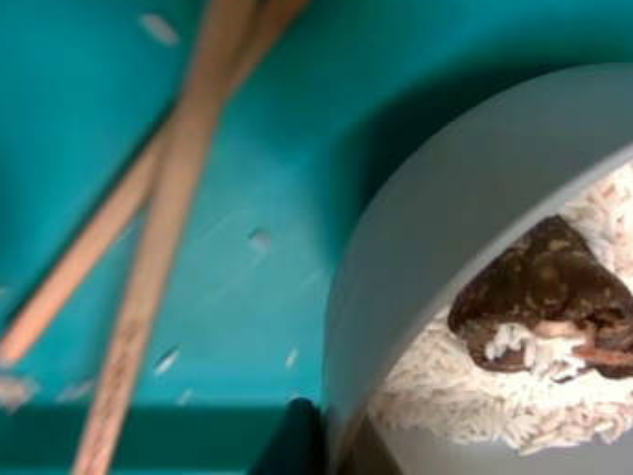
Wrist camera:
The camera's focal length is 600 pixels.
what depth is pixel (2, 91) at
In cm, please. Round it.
11cm
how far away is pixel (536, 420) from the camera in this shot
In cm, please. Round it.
14cm
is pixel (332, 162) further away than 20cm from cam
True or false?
false
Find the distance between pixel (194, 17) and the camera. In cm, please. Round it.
11cm
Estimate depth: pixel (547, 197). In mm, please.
67mm
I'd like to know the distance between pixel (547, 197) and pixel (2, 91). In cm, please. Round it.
10cm
